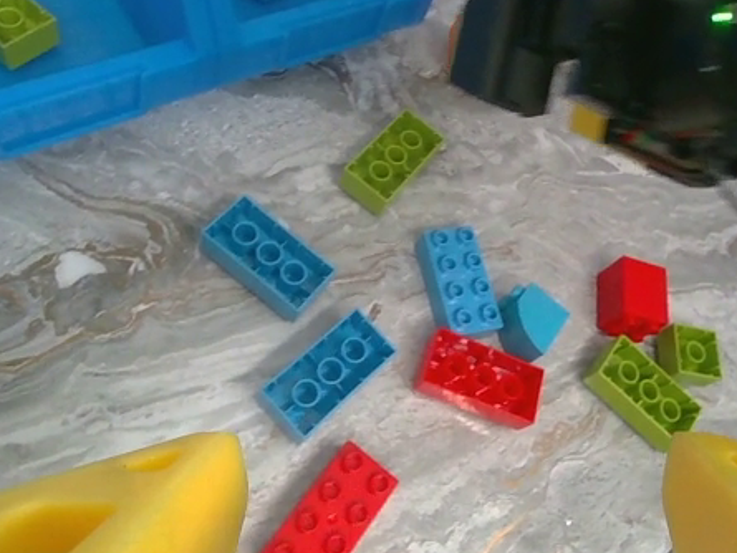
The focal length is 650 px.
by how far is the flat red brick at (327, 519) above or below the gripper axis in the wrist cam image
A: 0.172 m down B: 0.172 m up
A
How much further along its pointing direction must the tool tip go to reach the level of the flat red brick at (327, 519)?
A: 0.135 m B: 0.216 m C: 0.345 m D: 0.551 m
A
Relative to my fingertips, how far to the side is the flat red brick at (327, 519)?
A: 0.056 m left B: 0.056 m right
A
